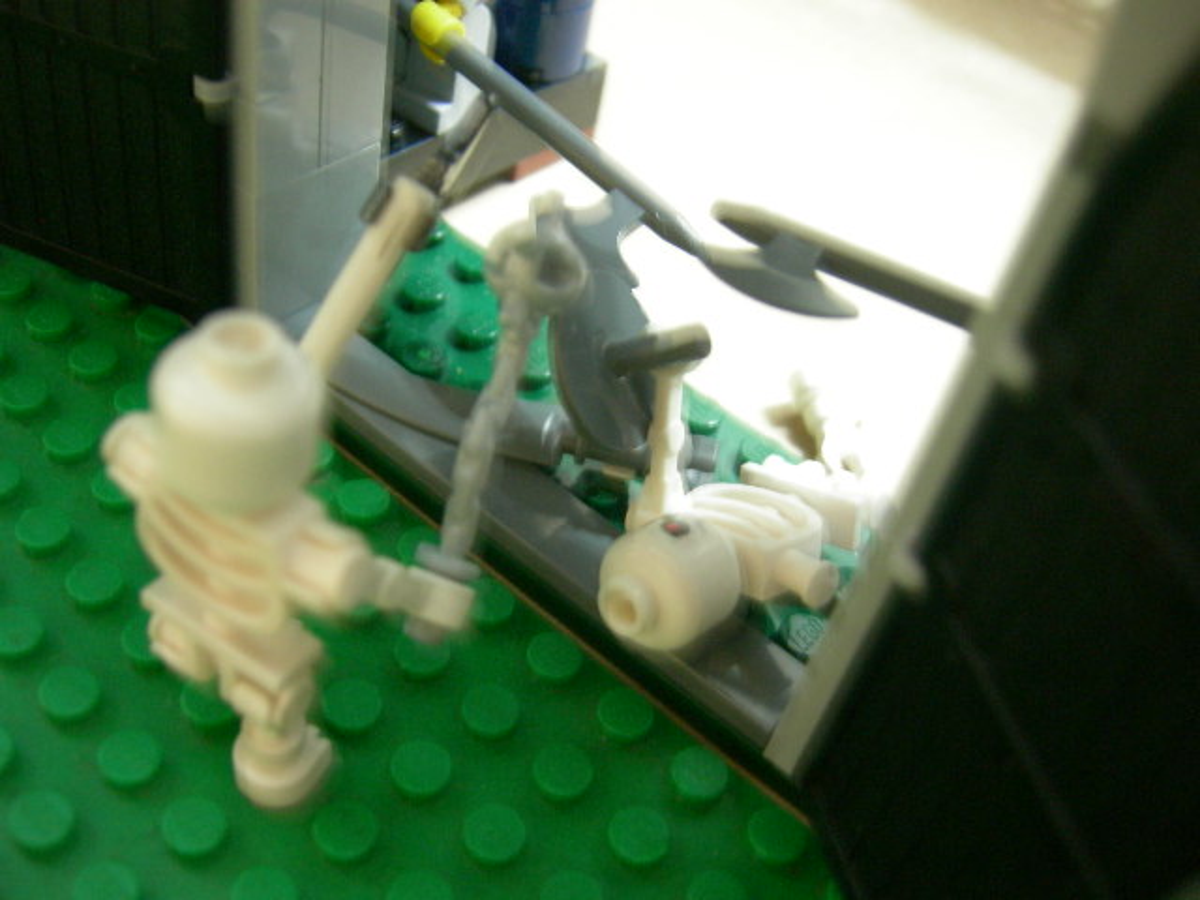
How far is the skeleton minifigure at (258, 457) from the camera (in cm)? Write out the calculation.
Edge pixels: (405, 178), (270, 809)
True size ~ 4.7 cm
Size in the image = sqrt((405 - 270)**2 + (809 - 178)**2) = 645 px
Focal length ~ 1250 px
Depth = focal length * true size / size in the image = 1250 * 4.7 / 645 = 9.1 cm
